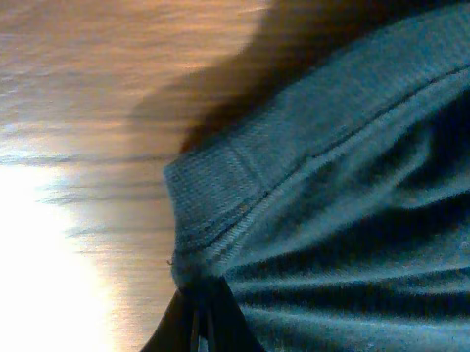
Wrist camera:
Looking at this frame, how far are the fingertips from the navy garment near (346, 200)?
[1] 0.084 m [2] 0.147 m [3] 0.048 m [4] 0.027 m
[3] 0.048 m
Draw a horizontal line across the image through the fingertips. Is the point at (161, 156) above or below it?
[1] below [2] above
[2] above
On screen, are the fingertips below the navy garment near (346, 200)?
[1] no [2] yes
[2] yes
